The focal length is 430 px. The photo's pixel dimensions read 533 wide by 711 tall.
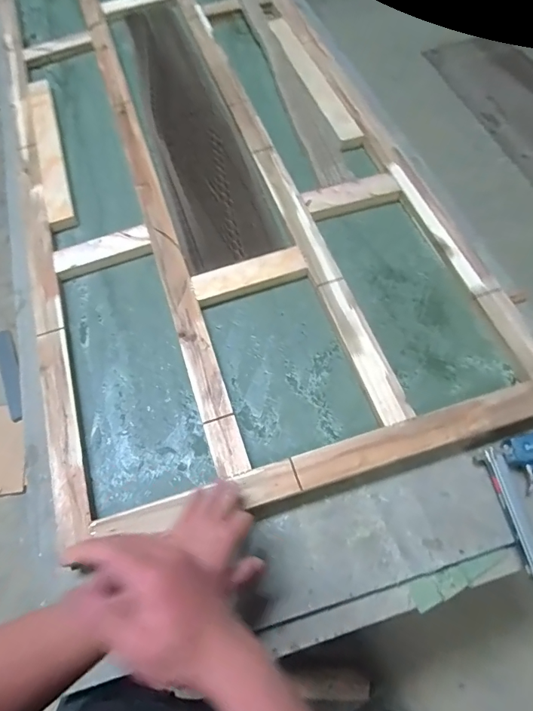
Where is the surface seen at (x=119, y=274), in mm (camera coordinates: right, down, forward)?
(-298, -162, 852)

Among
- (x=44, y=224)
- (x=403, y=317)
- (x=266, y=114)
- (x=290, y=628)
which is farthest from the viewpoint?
(x=266, y=114)

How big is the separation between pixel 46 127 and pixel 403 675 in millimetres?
1734

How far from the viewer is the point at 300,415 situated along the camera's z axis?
709mm

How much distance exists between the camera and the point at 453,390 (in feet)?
2.408

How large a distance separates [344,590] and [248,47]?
1.324 meters

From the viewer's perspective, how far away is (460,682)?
1167 millimetres

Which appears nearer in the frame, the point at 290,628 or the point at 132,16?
the point at 290,628

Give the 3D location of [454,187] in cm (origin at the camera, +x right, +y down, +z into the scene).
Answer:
(99.3, -88.9, 239.6)

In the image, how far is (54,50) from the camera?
4.082ft

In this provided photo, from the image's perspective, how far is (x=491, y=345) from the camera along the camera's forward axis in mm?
761

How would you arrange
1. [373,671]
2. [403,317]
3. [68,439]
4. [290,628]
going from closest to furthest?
[290,628]
[68,439]
[403,317]
[373,671]

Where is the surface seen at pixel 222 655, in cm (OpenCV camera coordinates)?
(-3.3, 22.0, 30.3)

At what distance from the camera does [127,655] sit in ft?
0.912

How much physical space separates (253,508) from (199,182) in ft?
2.256

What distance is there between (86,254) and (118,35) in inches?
31.81

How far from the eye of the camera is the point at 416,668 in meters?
1.193

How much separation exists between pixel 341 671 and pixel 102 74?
1.764m

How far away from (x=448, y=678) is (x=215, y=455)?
1.071 m

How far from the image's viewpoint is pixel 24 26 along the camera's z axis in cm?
129.5

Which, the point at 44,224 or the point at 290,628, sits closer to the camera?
the point at 290,628

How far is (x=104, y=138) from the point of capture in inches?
40.09

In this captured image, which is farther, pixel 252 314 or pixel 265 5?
pixel 265 5
